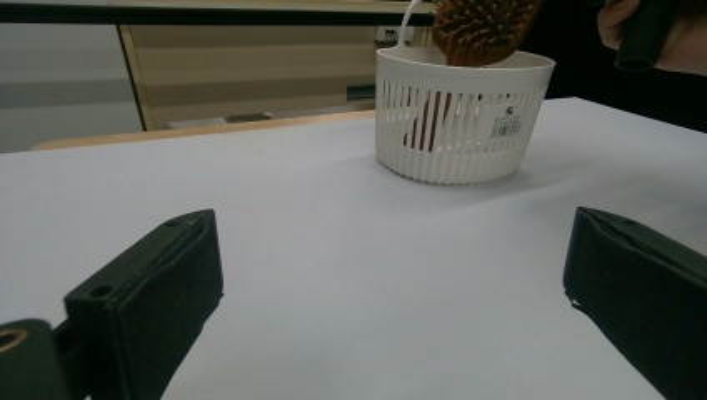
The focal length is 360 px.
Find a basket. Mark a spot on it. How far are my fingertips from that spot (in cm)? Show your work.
Where the fingertips would meet: pixel (384, 224), depth ≈ 11.4 cm
Basket: pixel (459, 117), depth ≈ 28.5 cm
Forward = object depth − fingertip depth = 28.5 − 11.4 = 17.1 cm
Right of the fingertips ≈ 7.3 cm
Down from the fingertips ≈ -7.3 cm
Total distance = √(forward² + right² + down²) = √(17.1² + 7.3² + (-7.3)²) = 20.0 cm
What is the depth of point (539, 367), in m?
0.166
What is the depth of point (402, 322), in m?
0.186
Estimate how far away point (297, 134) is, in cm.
42.5
